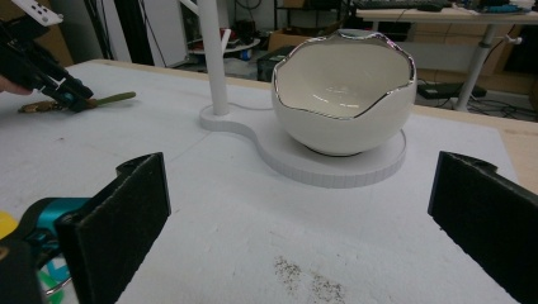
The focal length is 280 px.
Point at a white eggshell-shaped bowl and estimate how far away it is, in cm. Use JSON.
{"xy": [344, 79], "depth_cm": 30.9}
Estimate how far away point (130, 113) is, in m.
0.404
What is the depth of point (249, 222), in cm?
22.6
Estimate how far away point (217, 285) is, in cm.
18.2
